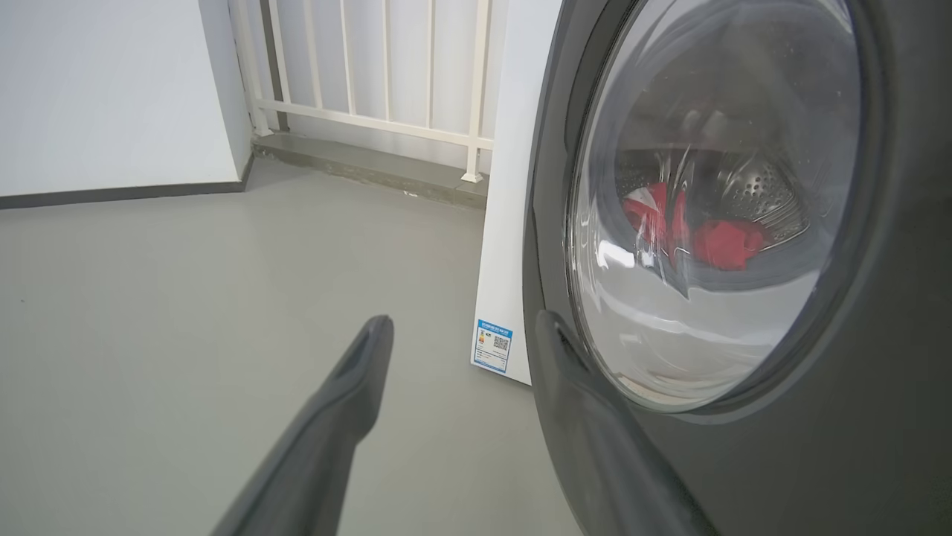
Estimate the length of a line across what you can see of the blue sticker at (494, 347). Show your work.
Physical size ≈ 6.2 cm
Endpoints: (473, 344), (509, 350)
Size in pixels = sqrt((509 - 473)^2 + (350 - 344)^2) = 36 px
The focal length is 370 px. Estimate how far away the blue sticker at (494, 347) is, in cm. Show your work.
Depth = focal length * physical size / size in pixels = 370 * 6.2 / 36 = 63.7 cm
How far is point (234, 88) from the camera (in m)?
1.283
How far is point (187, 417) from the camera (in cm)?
53.0
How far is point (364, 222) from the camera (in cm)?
112.4
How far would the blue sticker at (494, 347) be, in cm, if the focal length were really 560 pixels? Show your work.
Depth = focal length * physical size / size in pixels = 560 * 6.2 / 36 = 96.4 cm
